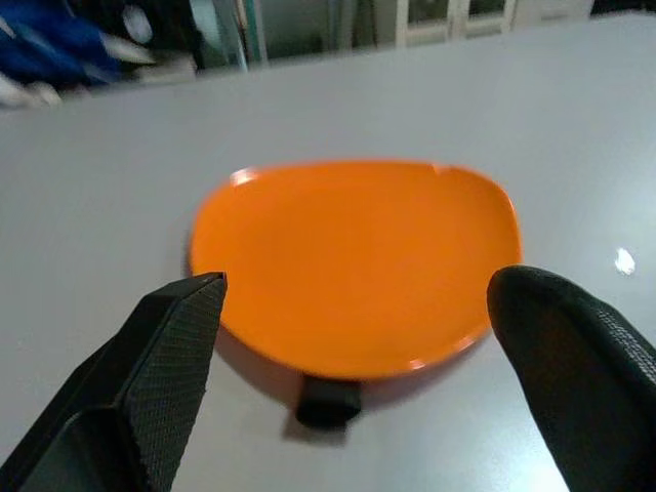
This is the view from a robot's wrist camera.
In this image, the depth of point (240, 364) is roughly 212 mm.
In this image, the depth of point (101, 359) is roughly 65 mm.
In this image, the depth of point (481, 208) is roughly 303 mm.
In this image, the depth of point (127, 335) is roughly 69 mm.
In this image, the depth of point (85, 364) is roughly 65 mm.
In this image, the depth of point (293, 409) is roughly 192 mm.
